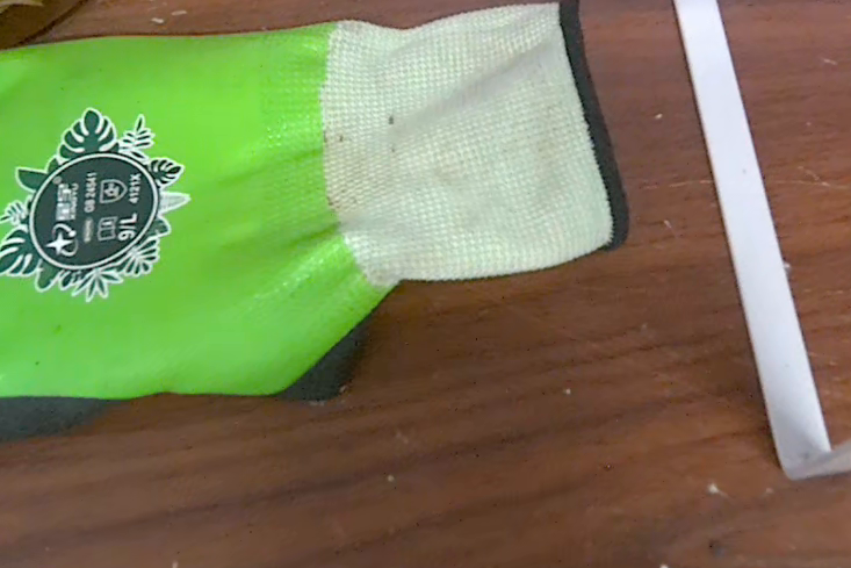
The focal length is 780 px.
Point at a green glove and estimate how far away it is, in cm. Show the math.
Position in the image: (23, 236)
Opposite edges: (31, 46), (96, 412)
Apparent span = sqrt((96 - 31)^2 + (412 - 46)^2) = 372 px
Real span ≈ 9.2 cm
Distance = focal length * real span / apparent span = 780 * 9.2 / 372 = 19.3 cm
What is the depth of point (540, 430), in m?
0.18
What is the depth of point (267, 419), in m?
0.18
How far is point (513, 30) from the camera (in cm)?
20.6
